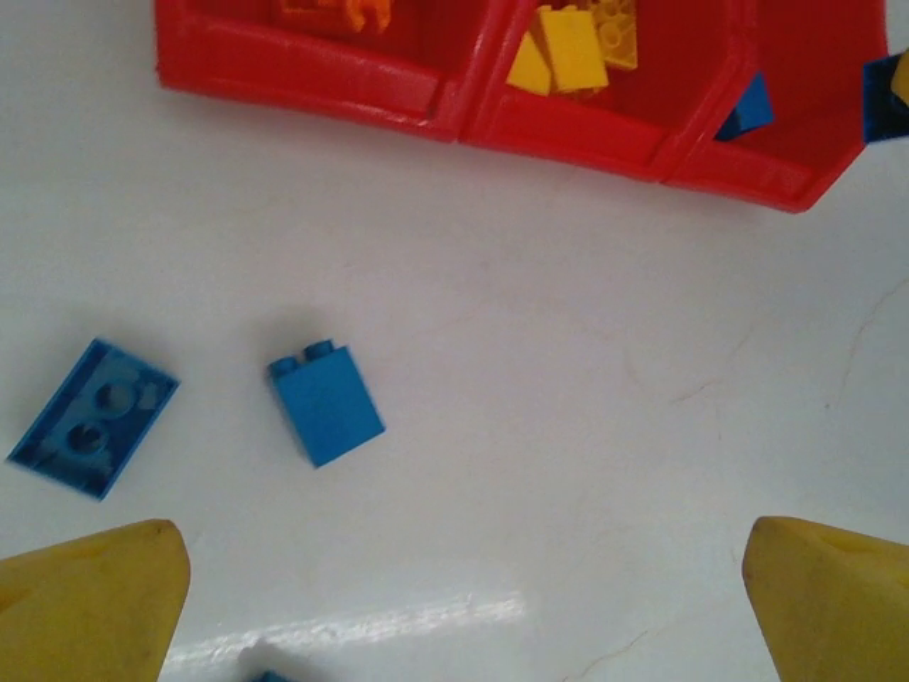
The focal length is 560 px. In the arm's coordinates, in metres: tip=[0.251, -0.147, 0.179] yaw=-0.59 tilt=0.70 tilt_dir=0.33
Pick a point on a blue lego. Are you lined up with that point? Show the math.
Blue lego: at (93, 425)
Going straight down, the gripper lands at: (308, 461)
Gap right in the image ≈ -0.072 m
Gap up in the image ≈ 0.016 m
Image right, in the arm's axes = (cos(yaw), sin(yaw)) = (cos(-0.59), sin(-0.59)) = (0.831, -0.556)
Image up, in the arm's axes = (-sin(yaw), cos(yaw)) = (0.556, 0.831)
Move = gap right × image right + gap up × image up = -0.072 × (0.831, -0.556) + 0.016 × (0.556, 0.831) = (-0.051, 0.053) m
Target = tip + move = (0.251, -0.147) + (-0.051, 0.053) = (0.200, -0.094) m
Distance to move = √((-0.051)² + 0.053²) = 0.074 m
Lined up (within 0.02 m)? 0.074 ≥ 0.02, so no
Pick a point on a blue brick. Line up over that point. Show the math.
Blue brick: at (885, 110)
Going straight down, the gripper lands at: (308, 461)
Gap right in the image ≈ 0.198 m
Gap up in the image ≈ 0.132 m
Image right, in the arm's axes = (cos(yaw), sin(yaw)) = (cos(-0.59), sin(-0.59)) = (0.831, -0.556)
Image up, in the arm's axes = (-sin(yaw), cos(yaw)) = (0.556, 0.831)
Move = gap right × image right + gap up × image up = 0.198 × (0.831, -0.556) + 0.132 × (0.556, 0.831) = (0.238, 0.000) m
Target = tip + move = (0.251, -0.147) + (0.238, 0.000) = (0.489, -0.147) m
Distance to move = √(0.238² + 0.000²) = 0.238 m
Already lined up (within 0.02 m)? 0.238 ≥ 0.02, so no
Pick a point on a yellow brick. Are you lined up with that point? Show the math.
Yellow brick: at (565, 31)
Going straight down, the gripper lands at: (308, 461)
Gap right in the image ≈ 0.119 m
Gap up in the image ≈ 0.199 m
Image right, in the arm's axes = (cos(yaw), sin(yaw)) = (cos(-0.59), sin(-0.59)) = (0.831, -0.556)
Image up, in the arm's axes = (-sin(yaw), cos(yaw)) = (0.556, 0.831)
Move = gap right × image right + gap up × image up = 0.119 × (0.831, -0.556) + 0.199 × (0.556, 0.831) = (0.210, 0.099) m
Target = tip + move = (0.251, -0.147) + (0.210, 0.099) = (0.461, -0.048) m
Distance to move = √(0.210² + 0.099²) = 0.232 m
Lined up (within 0.02 m)? 0.232 ≥ 0.02, so no
